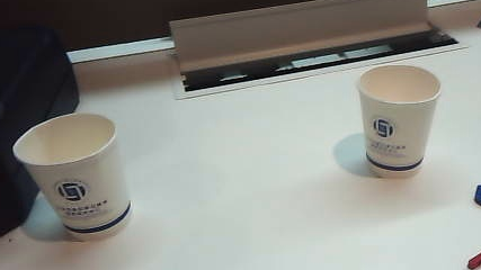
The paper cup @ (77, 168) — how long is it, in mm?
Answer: 101 mm.
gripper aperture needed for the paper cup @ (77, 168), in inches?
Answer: 2.5 in.
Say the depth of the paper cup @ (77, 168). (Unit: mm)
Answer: 370 mm.
